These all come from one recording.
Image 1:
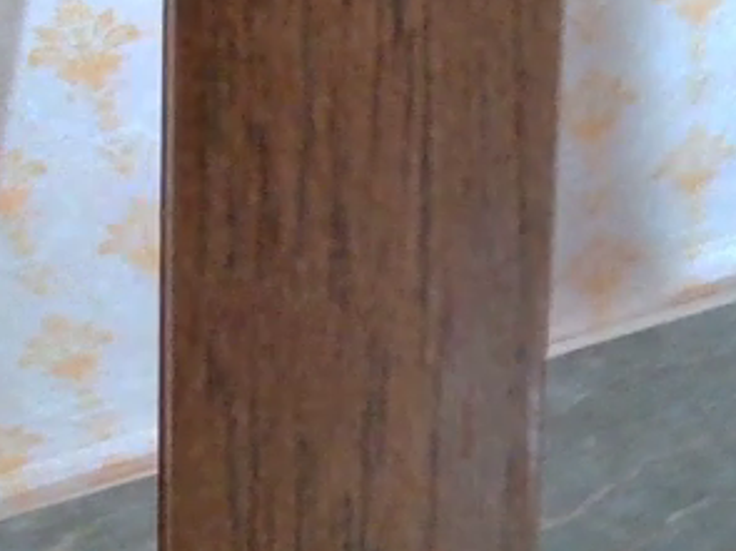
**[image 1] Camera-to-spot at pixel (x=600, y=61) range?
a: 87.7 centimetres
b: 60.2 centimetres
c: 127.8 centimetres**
b: 60.2 centimetres

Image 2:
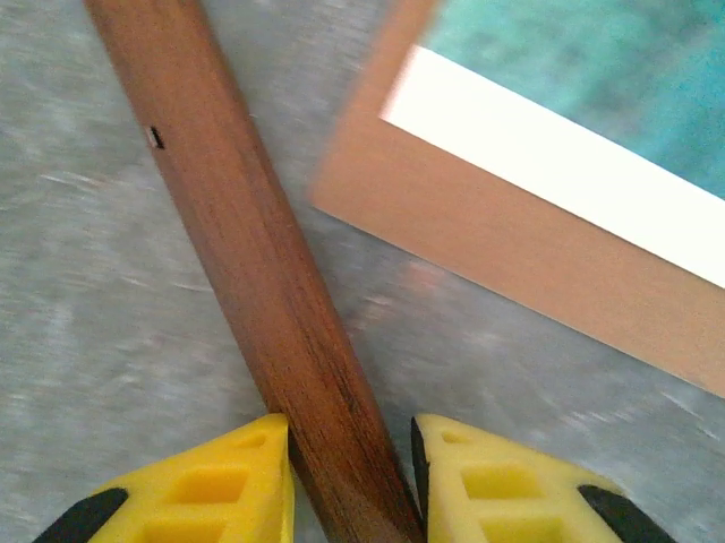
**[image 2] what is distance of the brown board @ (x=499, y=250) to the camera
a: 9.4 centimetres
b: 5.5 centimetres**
a: 9.4 centimetres

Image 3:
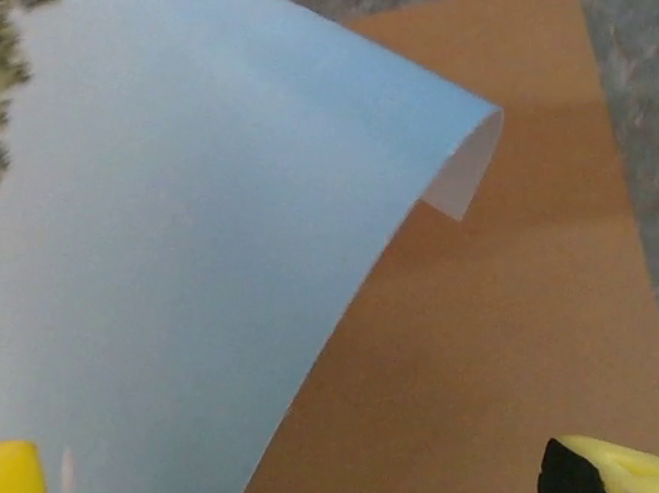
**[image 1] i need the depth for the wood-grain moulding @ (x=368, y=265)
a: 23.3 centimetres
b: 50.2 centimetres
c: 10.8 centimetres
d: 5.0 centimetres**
d: 5.0 centimetres

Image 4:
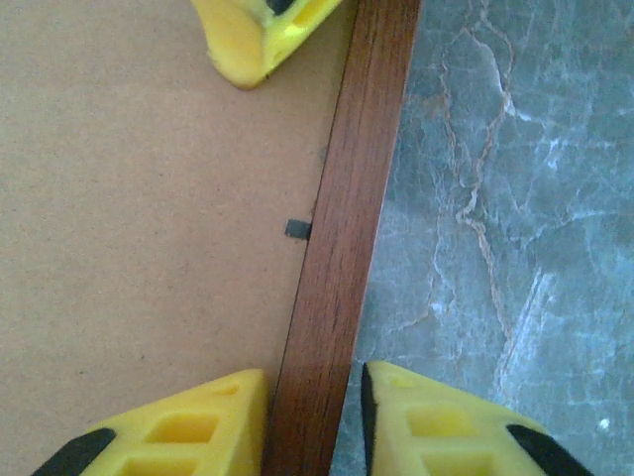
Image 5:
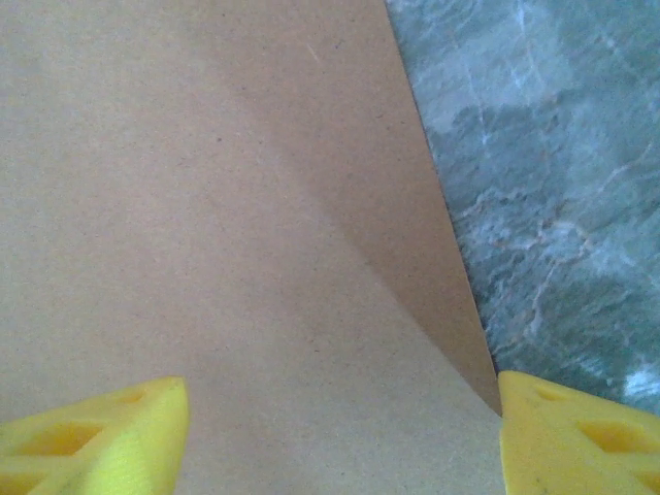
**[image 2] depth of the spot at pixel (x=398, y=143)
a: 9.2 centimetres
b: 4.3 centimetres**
a: 9.2 centimetres

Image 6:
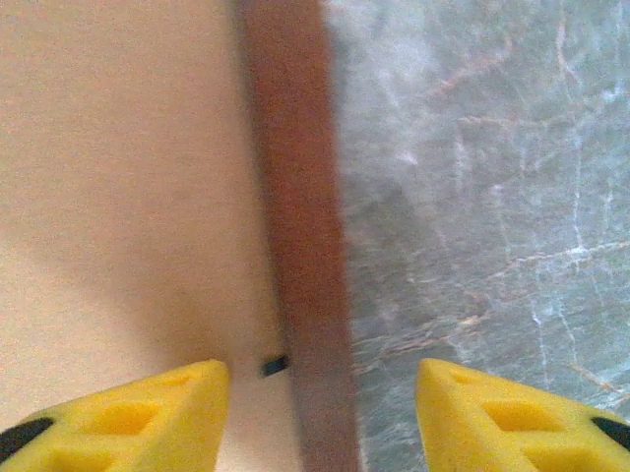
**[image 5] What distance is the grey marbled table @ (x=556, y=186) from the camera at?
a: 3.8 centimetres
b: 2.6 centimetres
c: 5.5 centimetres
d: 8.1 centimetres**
d: 8.1 centimetres

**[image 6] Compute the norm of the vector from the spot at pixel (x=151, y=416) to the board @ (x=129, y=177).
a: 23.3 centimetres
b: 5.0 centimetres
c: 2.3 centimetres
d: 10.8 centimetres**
b: 5.0 centimetres

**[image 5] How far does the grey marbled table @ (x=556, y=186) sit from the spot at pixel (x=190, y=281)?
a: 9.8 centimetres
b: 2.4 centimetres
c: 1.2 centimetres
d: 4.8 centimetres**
a: 9.8 centimetres

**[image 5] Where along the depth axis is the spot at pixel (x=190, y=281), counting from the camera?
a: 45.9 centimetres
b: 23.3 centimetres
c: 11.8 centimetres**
c: 11.8 centimetres

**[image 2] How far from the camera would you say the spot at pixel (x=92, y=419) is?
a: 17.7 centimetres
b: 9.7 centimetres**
b: 9.7 centimetres

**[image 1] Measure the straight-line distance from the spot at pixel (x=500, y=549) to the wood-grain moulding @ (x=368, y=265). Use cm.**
1.6 centimetres

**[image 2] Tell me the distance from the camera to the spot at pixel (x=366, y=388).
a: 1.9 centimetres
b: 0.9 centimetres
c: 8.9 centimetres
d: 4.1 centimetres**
c: 8.9 centimetres

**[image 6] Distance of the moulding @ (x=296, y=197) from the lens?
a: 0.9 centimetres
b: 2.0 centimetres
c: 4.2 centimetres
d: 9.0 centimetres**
d: 9.0 centimetres

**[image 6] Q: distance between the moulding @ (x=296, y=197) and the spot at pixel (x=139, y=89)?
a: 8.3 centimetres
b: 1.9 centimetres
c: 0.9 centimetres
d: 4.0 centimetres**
d: 4.0 centimetres

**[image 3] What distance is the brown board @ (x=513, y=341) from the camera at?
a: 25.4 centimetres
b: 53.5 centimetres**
a: 25.4 centimetres

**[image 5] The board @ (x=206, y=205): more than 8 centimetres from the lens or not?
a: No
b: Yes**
b: Yes

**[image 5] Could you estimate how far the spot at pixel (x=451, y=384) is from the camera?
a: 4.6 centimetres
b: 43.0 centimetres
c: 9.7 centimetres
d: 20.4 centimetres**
c: 9.7 centimetres

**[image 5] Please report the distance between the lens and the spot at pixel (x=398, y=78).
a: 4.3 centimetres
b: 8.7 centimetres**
b: 8.7 centimetres

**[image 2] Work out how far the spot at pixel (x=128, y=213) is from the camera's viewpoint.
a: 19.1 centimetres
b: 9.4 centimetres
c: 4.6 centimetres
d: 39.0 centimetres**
b: 9.4 centimetres

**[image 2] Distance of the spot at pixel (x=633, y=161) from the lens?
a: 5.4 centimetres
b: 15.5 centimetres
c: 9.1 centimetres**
c: 9.1 centimetres

